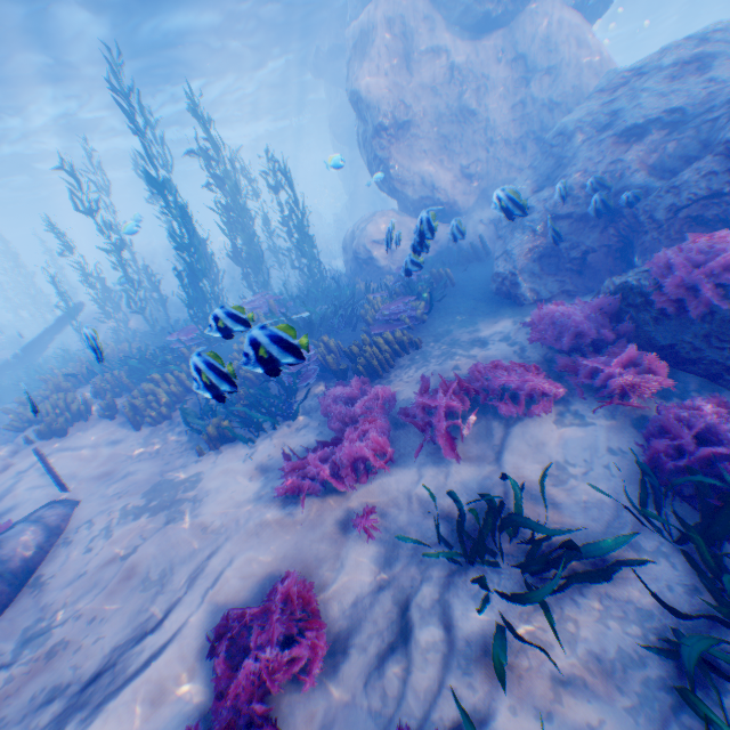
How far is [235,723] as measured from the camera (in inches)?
116

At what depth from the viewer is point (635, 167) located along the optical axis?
7547 millimetres

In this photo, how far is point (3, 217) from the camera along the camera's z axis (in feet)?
148

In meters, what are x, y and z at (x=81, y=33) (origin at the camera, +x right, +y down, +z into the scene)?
(-11.74, -13.72, 15.12)

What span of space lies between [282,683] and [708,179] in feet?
30.1

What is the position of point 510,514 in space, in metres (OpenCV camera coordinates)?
(1.48, 1.52, 3.70)

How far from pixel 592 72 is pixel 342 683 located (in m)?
16.9

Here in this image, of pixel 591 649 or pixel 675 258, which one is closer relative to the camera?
pixel 591 649

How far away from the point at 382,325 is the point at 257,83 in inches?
974

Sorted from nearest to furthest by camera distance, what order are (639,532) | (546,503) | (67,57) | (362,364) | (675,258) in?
(639,532)
(546,503)
(675,258)
(362,364)
(67,57)

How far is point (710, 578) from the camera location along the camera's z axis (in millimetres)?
2936

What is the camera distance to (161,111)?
82.2 ft

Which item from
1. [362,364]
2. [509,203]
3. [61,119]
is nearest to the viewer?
[509,203]

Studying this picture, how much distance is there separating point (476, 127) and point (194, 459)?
13.8 m

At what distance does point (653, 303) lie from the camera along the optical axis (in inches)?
198

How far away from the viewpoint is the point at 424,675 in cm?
309

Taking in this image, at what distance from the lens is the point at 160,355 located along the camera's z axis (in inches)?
460

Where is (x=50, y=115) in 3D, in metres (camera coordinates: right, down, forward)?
(-18.64, -14.79, 21.66)

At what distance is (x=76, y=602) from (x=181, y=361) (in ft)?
20.7

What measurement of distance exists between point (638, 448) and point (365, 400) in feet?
13.1

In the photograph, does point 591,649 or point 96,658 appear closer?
point 591,649

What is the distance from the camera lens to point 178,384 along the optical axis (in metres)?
9.34

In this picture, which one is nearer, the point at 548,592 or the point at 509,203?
the point at 548,592
